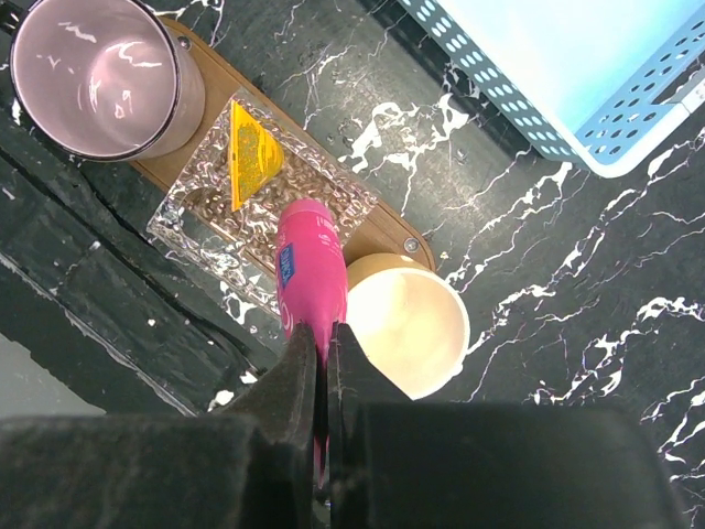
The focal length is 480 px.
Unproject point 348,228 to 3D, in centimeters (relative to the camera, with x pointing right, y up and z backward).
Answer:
(-0.2, 2.1, -28.0)

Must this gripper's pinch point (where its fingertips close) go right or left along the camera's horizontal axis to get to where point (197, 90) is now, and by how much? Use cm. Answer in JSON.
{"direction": "left", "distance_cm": 9.0}

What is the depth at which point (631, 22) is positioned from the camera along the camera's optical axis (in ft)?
1.208

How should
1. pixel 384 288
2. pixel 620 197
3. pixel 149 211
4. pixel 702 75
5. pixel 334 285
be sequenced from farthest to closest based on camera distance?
pixel 620 197, pixel 149 211, pixel 702 75, pixel 384 288, pixel 334 285

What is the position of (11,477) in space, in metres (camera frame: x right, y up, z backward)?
(-0.022, -0.014, -0.030)

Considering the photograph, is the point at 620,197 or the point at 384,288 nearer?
the point at 384,288

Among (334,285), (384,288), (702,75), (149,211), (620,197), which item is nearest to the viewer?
(334,285)

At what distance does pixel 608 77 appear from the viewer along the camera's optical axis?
0.376m

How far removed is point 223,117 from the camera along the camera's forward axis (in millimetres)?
260

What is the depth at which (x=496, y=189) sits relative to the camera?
39.3 centimetres

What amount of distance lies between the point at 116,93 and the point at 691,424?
0.568 m

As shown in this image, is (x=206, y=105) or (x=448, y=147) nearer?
(x=206, y=105)

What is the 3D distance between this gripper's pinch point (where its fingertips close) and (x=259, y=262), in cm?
14.4

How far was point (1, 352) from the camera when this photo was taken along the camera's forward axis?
390 millimetres

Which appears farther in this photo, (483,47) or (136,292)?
(136,292)

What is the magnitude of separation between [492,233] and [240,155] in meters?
0.253

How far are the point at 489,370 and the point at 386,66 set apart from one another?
27.1cm

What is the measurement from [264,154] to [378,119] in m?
0.155

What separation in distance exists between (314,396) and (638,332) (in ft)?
1.418

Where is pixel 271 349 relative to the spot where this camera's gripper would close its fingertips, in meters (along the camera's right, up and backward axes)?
(-0.062, -0.053, -0.261)

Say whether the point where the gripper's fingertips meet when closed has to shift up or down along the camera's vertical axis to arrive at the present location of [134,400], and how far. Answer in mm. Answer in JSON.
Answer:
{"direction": "down", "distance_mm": 99}

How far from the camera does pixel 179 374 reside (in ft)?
1.341

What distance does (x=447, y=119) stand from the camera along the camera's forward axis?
1.238 feet

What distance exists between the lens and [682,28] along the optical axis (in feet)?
1.201

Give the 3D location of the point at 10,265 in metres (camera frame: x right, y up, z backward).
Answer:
(-0.279, 0.000, -0.374)

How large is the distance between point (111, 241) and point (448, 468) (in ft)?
1.338

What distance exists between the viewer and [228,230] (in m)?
0.277
